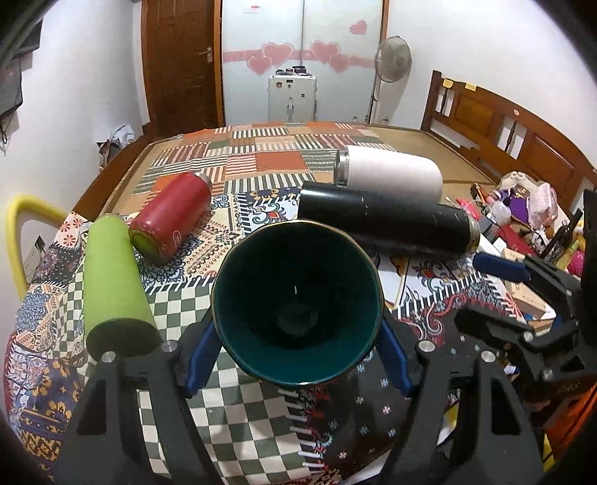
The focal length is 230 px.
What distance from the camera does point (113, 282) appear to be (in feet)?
0.428

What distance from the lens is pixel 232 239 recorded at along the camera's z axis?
25.2cm

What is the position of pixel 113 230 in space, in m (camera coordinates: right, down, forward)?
(-0.193, -0.010, 0.182)

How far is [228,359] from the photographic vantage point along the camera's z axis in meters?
0.152

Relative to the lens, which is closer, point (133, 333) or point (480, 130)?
point (133, 333)

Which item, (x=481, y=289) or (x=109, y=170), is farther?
(x=109, y=170)

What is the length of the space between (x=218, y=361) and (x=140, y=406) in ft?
0.269

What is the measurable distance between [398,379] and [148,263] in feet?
0.852

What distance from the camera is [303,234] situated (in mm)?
107

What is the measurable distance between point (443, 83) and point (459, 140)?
1.415 feet

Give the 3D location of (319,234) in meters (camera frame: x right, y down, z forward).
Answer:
(0.010, -0.003, 0.105)

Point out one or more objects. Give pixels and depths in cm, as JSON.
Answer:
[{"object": "patchwork-clothed counter", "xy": [261, 164], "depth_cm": 77.8}, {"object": "dark teal flared ceramic cup", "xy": [297, 310], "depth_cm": 14.3}]

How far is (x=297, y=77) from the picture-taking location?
53.23 inches

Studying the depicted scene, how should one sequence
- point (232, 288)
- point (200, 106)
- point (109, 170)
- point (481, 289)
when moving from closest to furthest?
point (232, 288)
point (481, 289)
point (109, 170)
point (200, 106)

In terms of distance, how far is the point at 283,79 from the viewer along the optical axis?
1357mm

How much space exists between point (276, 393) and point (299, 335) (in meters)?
0.051

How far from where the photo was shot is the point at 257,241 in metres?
0.103

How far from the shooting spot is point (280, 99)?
4.772 ft
